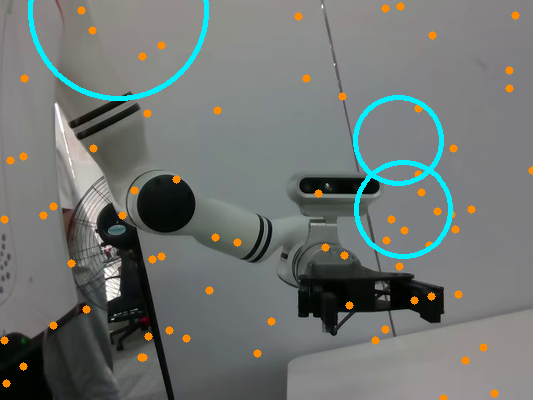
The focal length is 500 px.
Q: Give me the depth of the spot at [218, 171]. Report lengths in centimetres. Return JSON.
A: {"value_cm": 87.9}
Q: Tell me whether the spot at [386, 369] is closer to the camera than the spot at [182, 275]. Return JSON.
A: {"value": true}
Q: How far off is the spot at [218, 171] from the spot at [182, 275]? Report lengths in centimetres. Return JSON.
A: {"value_cm": 19.4}
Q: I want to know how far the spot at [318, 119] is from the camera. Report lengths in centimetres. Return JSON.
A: {"value_cm": 86.2}
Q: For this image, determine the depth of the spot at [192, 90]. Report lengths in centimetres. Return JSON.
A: {"value_cm": 87.2}
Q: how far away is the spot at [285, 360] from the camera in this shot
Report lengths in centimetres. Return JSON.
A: {"value_cm": 89.0}
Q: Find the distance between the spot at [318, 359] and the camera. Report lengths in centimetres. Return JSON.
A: {"value_cm": 85.1}
